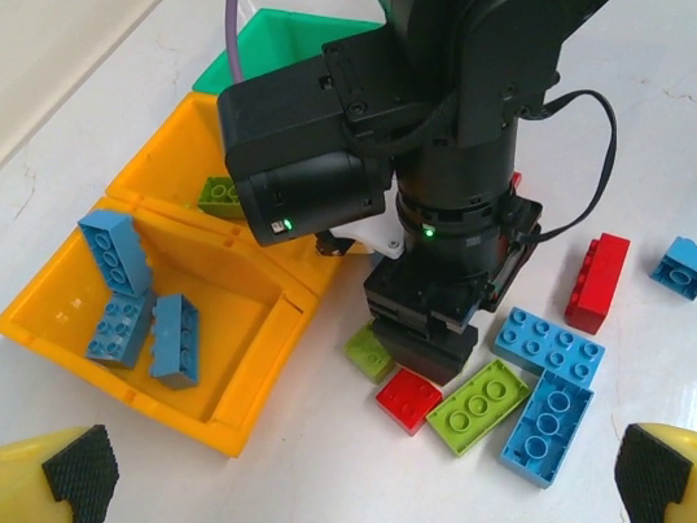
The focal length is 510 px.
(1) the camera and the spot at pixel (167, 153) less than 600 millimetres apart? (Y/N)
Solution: Y
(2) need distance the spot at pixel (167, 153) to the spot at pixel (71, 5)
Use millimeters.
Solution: 332 millimetres
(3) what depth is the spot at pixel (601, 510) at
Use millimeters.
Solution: 294 millimetres
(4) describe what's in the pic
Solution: A black robot arm with small green lights reaches down among colorful toy bricks on a white surface, next to orange and green bins, with yellow and black gripper fingertips at the lower corners.
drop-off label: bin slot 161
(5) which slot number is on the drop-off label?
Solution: The drop-off label says slot 161.
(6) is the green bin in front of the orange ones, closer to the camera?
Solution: No, it's behind them, farther from the camera.
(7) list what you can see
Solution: Toy bricks, orange and green bins, black robot arm, cables, gripper fingertips
